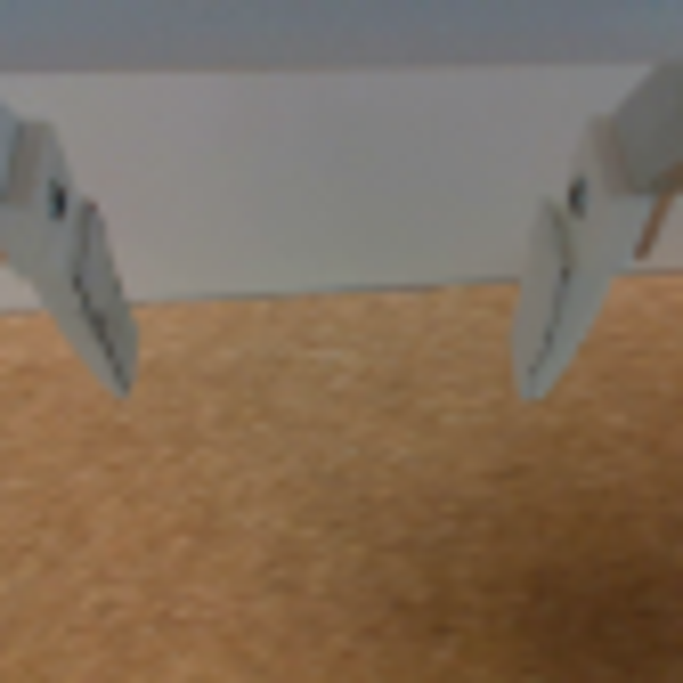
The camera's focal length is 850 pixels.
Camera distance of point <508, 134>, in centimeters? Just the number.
40.3
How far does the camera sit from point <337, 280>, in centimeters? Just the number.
42.1
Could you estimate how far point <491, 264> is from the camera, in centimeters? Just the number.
41.4
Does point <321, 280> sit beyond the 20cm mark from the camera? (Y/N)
Y
